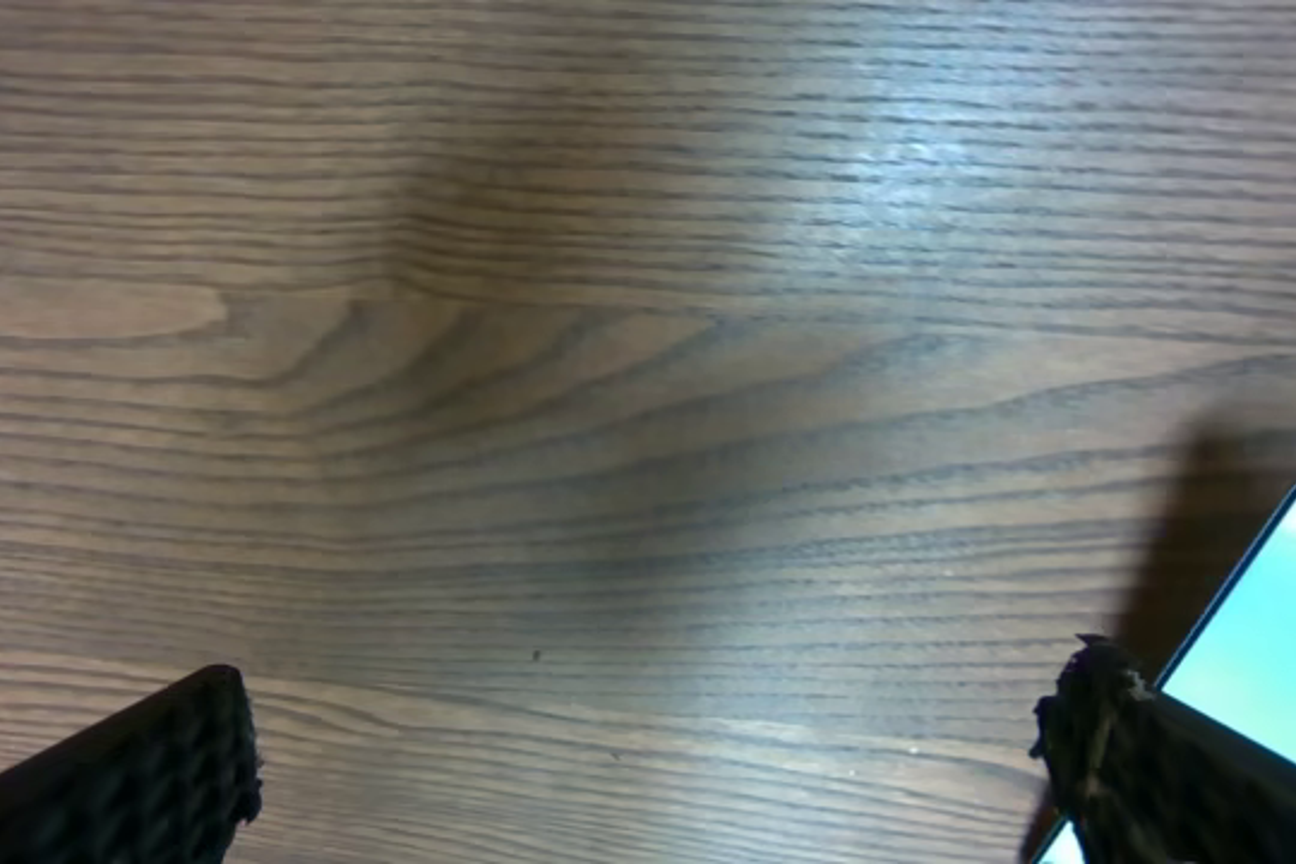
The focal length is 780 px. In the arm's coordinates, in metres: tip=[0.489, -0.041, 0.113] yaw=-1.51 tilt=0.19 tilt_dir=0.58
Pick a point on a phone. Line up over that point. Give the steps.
Phone: at (1282, 668)
Where the gripper would land: (671, 435)
Error right in the picture: about 0.166 m
Error up in the picture: about -0.058 m
Picture right, in the arm's axes = (cos(yaw), sin(yaw)) = (cos(-1.51), sin(-1.51)) = (0.061, -0.998)
Picture up, in the arm's axes = (-sin(yaw), cos(yaw)) = (0.998, 0.061)
Move = error right * picture right + error up * picture up = 0.166 * (0.061, -0.998) + (-0.058) * (0.998, 0.061) = (-0.048, -0.169) m
Target = tip + move = (0.489, -0.041) + (-0.048, -0.169) = (0.441, -0.210) m
Distance to move = sqrt((-0.048)^2 + (-0.169)^2) = 0.176 m
Lined up before moving (within 0.02 m)? 0.176 >= 0.02, so no
